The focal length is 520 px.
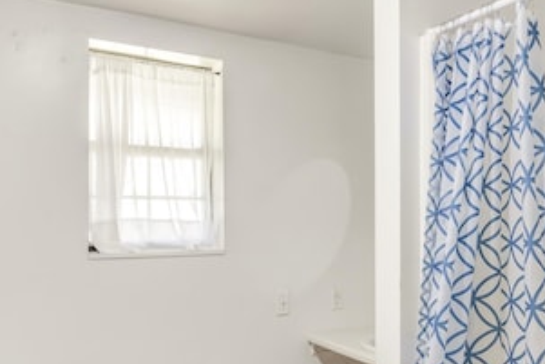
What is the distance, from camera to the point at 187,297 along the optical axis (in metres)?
2.23

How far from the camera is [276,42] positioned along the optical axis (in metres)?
2.53

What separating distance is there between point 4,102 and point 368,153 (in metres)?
1.68

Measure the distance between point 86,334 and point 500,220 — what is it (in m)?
1.58

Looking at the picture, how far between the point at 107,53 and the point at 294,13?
2.57ft

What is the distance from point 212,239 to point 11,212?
2.63ft

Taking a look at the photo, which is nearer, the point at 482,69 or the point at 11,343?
the point at 482,69

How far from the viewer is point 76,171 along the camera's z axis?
209 cm

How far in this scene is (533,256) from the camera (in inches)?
44.5

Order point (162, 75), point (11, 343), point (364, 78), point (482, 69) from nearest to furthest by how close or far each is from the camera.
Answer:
point (482, 69) → point (11, 343) → point (162, 75) → point (364, 78)

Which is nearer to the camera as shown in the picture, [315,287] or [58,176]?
[58,176]

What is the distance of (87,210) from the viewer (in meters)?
2.09

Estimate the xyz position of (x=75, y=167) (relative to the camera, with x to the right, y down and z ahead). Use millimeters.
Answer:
(-760, -50, 2083)

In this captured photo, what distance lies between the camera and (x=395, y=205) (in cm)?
147

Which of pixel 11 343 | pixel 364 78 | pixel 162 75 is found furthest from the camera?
pixel 364 78

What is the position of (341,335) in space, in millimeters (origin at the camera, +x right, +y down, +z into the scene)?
(337, 749, 2467)

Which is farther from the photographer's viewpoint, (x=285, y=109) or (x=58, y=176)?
(x=285, y=109)

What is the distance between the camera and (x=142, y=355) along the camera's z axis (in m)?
2.13

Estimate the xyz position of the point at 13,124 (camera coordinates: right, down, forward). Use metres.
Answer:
(-0.94, -0.21, 2.00)

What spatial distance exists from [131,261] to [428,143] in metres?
1.29

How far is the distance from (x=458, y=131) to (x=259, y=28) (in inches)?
50.2

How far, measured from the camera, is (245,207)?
239cm

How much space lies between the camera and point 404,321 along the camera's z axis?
55.9 inches
